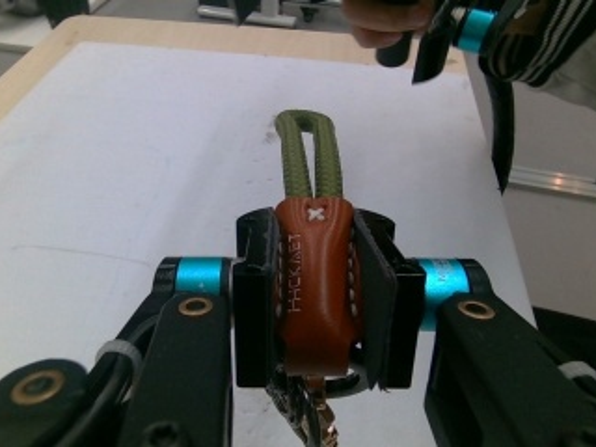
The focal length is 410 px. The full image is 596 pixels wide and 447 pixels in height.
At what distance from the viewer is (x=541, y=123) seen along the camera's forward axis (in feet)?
4.991

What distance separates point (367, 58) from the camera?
1.698 ft

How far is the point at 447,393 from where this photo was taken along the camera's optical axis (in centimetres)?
7.2

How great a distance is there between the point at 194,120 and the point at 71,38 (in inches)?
11.75

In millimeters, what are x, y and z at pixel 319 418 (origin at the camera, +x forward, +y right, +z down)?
(94, 5, 45)

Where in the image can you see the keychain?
(311, 270)

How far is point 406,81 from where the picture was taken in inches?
18.96

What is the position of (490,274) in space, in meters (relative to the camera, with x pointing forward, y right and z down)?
(0.312, 0.144, 0.038)

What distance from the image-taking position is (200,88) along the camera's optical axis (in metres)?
0.455

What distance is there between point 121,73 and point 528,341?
51.5cm

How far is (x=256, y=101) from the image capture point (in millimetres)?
443

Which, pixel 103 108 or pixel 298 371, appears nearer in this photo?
pixel 298 371

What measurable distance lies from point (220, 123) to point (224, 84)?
2.90 inches

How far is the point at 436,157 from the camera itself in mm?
396

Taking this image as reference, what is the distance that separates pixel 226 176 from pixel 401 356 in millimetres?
309

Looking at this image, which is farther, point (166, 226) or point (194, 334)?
point (166, 226)

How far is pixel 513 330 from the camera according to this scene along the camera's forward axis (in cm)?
6.6

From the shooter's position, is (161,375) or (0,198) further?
(0,198)
